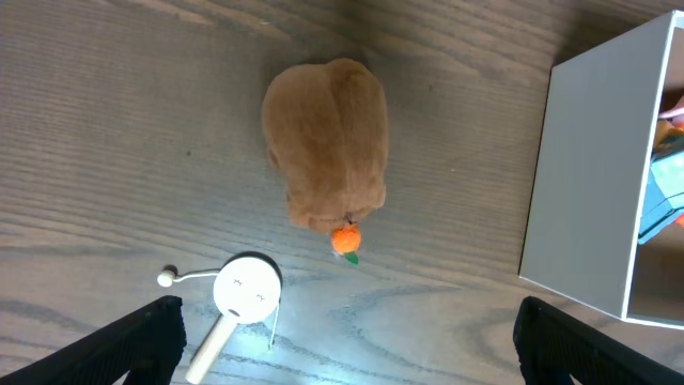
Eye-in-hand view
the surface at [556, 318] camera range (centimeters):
8
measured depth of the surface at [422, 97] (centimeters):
29
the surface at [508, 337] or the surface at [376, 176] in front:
surface at [376, 176]
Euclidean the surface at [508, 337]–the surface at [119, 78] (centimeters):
38
